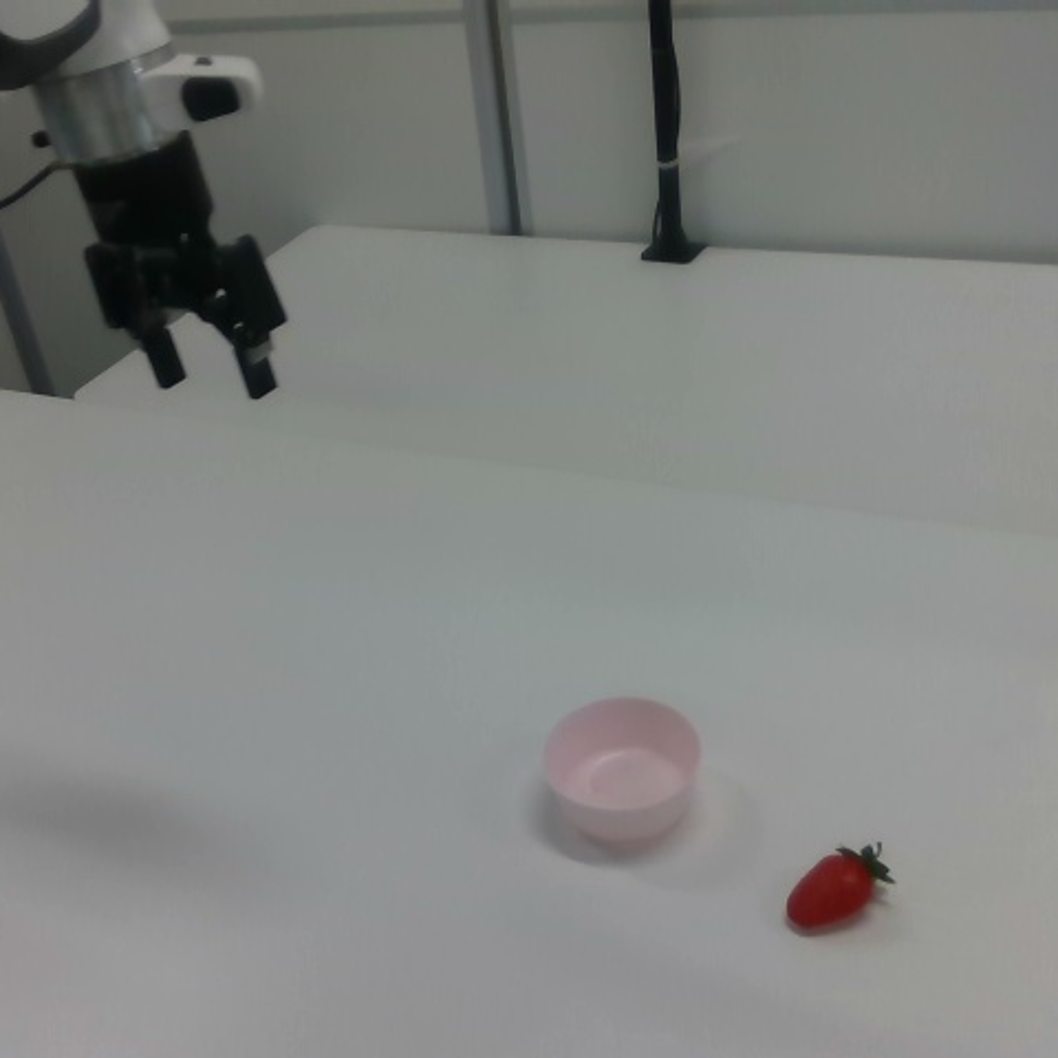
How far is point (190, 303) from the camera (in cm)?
84.4
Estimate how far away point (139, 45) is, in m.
0.772
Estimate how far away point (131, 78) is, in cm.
77.1
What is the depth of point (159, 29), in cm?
79.1
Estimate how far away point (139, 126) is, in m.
0.782
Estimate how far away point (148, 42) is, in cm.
77.7
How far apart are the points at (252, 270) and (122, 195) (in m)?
0.088
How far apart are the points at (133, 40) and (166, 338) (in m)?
0.213
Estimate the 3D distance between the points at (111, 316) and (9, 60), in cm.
24.1
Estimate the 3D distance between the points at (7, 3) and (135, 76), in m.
0.101
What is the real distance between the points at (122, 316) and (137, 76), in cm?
18.7
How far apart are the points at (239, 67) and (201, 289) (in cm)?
13.7
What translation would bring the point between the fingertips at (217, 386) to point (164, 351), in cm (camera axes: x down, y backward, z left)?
-2.6, -1.5, 3.9
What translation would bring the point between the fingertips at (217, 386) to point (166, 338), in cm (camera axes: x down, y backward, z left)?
-3.5, -1.5, 3.8
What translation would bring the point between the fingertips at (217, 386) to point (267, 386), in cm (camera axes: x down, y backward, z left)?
0.4, 3.7, -4.0
